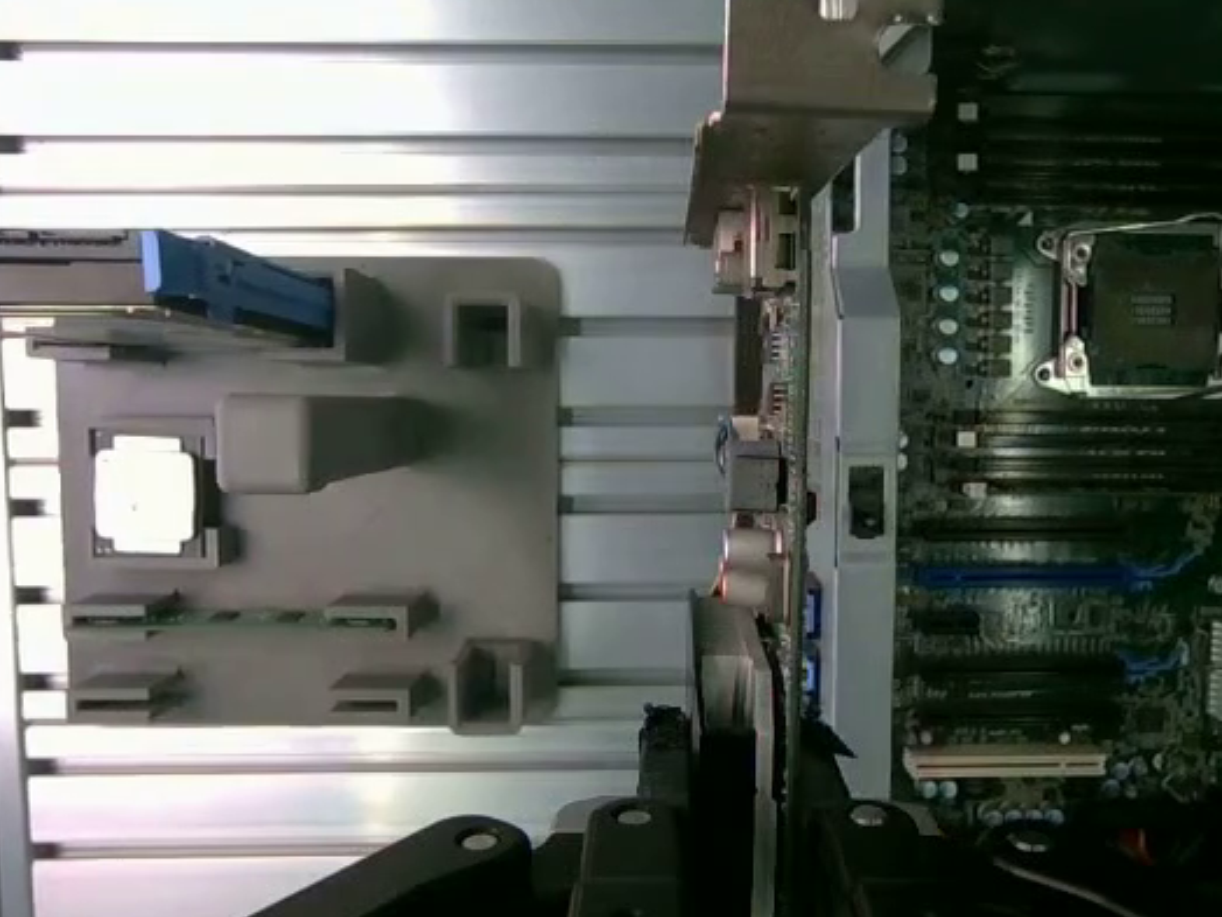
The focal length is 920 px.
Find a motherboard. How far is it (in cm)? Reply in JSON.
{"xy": [1169, 514], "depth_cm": 40.1}
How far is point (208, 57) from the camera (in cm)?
39.8
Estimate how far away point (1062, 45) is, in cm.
33.8
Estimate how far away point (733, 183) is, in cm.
13.7
